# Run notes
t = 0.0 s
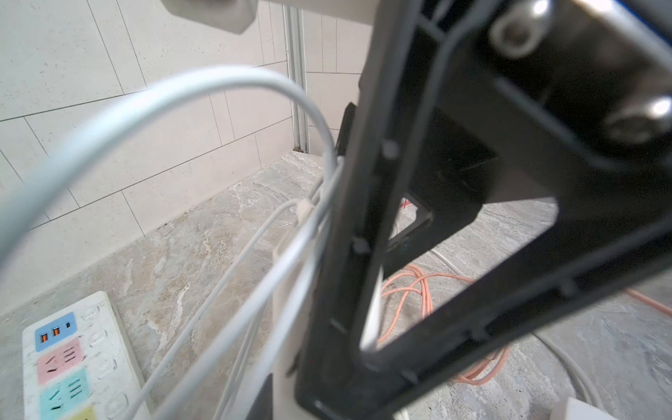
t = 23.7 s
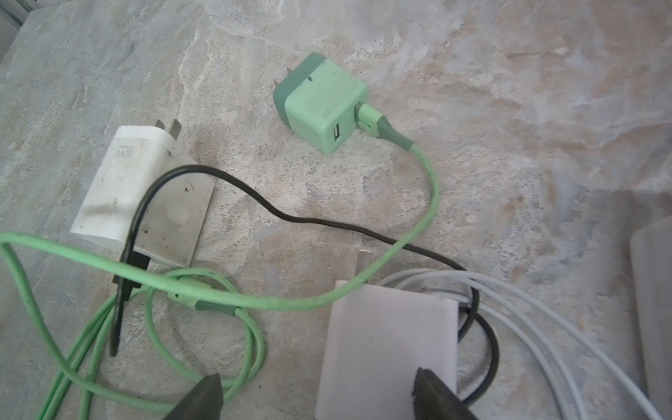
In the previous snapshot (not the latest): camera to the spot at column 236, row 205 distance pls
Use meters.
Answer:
Roughly 0.515 m from the viewpoint.
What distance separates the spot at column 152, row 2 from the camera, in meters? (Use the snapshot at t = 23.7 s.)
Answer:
Somewhere near 0.283 m.
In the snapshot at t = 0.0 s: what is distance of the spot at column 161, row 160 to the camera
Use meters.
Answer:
Estimated at 0.473 m.
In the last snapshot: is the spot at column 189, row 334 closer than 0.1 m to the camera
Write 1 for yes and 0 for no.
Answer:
0
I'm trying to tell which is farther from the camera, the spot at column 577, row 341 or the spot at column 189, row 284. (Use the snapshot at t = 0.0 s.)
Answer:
The spot at column 189, row 284 is deeper.
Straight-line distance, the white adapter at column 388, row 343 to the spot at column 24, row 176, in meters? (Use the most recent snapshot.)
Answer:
Around 0.310 m, point to point.
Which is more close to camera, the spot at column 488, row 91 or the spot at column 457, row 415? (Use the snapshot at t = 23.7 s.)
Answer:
The spot at column 457, row 415 is in front.
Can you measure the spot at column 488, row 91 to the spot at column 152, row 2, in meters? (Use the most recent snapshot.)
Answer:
Looks like 0.331 m.
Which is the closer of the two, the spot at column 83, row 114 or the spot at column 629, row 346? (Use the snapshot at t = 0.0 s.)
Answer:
Looks like the spot at column 629, row 346.
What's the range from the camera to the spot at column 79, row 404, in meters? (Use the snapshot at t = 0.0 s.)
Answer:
Roughly 0.197 m from the viewpoint.
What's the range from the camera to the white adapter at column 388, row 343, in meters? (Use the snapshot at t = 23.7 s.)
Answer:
I'd say 0.102 m.
